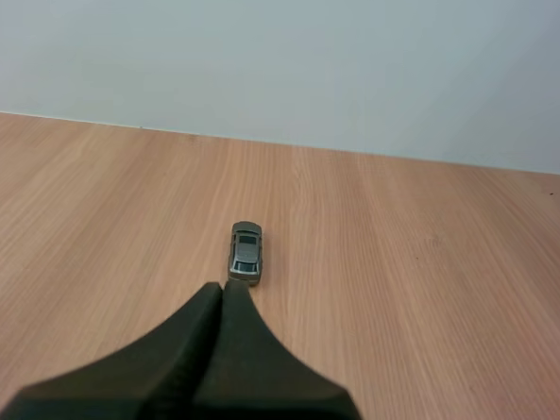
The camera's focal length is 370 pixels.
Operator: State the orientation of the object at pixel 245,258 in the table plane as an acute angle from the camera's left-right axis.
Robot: 87°.
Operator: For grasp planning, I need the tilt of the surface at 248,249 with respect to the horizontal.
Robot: 3°.
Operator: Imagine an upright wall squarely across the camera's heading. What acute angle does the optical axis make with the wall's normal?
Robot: 38°.
